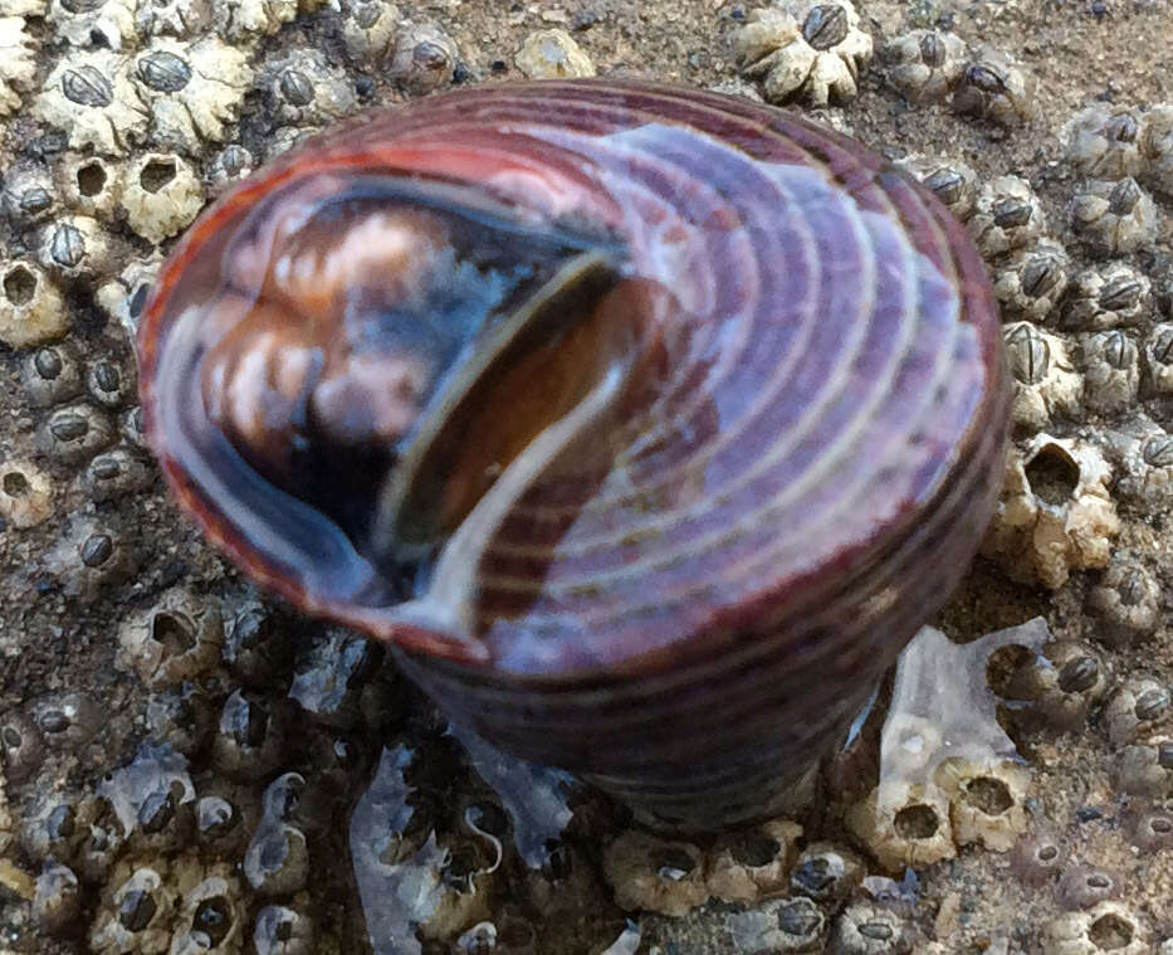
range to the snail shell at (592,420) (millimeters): 51
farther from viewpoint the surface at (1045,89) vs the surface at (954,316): surface at (1045,89)
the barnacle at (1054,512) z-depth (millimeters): 67
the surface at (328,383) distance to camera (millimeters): 51
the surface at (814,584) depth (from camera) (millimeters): 51
